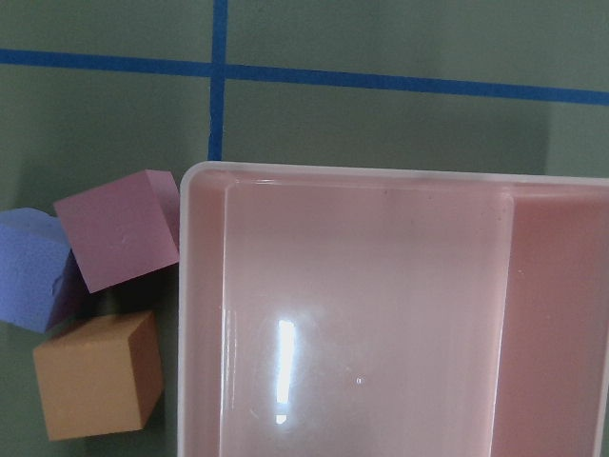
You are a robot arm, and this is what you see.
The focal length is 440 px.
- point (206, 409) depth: 0.293 meters.
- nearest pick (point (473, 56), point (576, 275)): Point (576, 275).
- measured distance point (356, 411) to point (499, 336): 0.127 meters.
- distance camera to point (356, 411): 0.347 meters.
